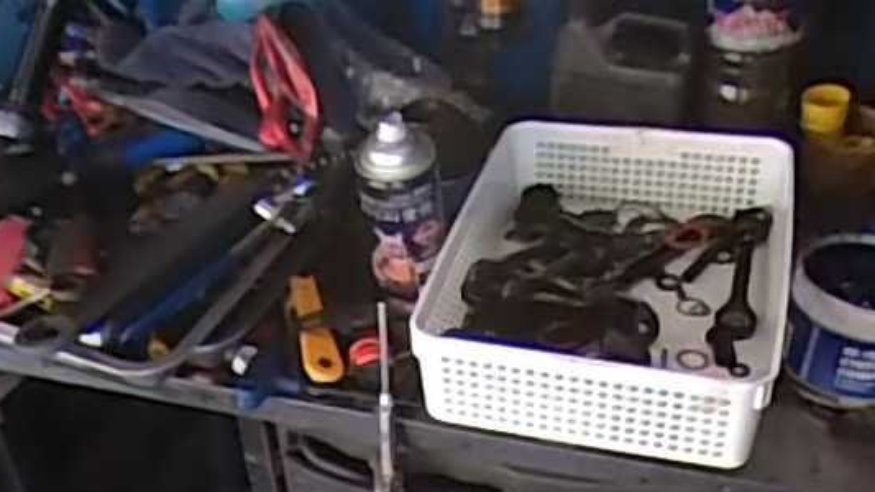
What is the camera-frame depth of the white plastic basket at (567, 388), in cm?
85.2
